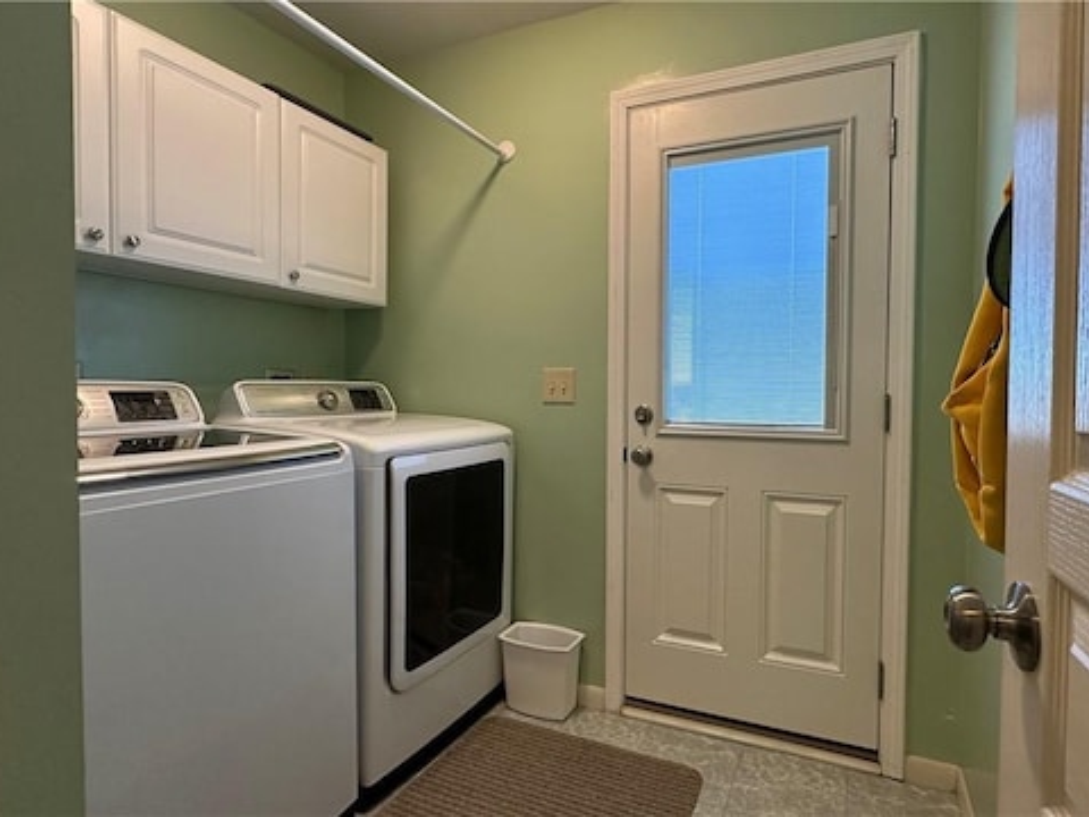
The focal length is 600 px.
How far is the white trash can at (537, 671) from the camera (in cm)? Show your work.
Opposite edges: (542, 622), (542, 719)
Physical size ≈ 32.7 cm
Apparent size = 719 − 622 = 97 px
Distance from the camera = focal length × physical size ÷ apparent size = 600 × 32.7 ÷ 97 = 202.3 cm
